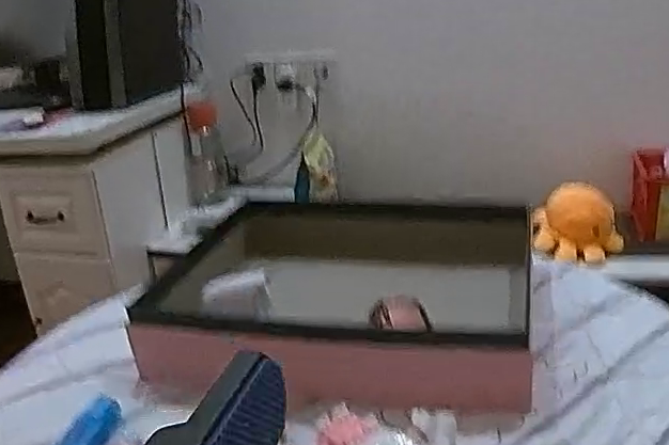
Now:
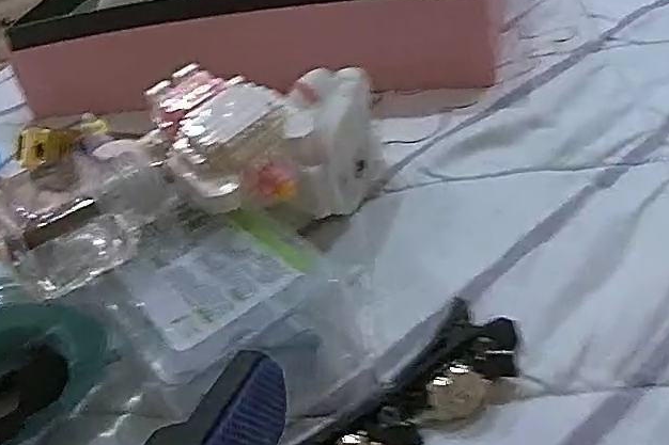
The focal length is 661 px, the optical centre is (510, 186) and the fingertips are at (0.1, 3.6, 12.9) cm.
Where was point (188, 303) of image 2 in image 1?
out of view
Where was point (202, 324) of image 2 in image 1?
out of view
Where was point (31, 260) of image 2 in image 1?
out of view
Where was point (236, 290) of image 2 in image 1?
out of view
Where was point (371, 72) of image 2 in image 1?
[455, 410]
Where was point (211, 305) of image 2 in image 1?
out of view
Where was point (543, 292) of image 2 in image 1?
out of view
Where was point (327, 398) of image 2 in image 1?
out of view
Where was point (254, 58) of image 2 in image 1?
[357, 381]
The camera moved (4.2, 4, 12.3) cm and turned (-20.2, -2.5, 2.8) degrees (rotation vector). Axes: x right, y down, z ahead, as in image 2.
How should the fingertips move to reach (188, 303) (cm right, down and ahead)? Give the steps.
In image 1: out of view, so can't triangulate
Depth: about 15.3 cm
Right of the camera: about -8.2 cm
Down from the camera: about 3.0 cm
Offset = (right, down, depth) - fingertips = (-8.2, 3.0, 15.3) - (0.1, 3.6, 12.9) = (-8.3, -0.6, 2.4) cm
Would the fingertips close on that exact spot? no
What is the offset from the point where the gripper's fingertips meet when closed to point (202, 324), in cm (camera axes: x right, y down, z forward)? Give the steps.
In image 1: out of view, so can't triangulate
Depth: about 14.6 cm
Right of the camera: about -7.5 cm
Down from the camera: about 3.4 cm
Offset = (right, down, depth) - fingertips = (-7.5, 3.4, 14.6) - (0.1, 3.6, 12.9) = (-7.6, -0.2, 1.7) cm
Would the fingertips close on that exact spot? no
